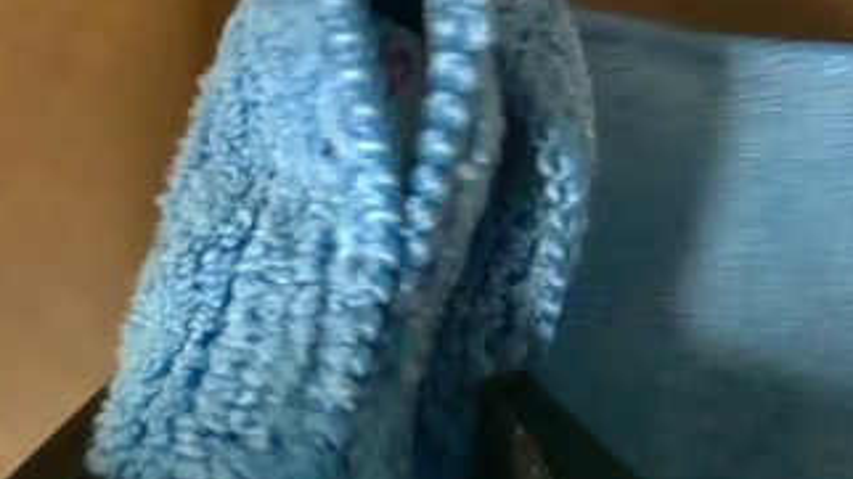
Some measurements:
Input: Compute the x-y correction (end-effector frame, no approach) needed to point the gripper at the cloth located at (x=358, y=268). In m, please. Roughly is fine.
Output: right: 0.01 metres, up: 0.02 metres
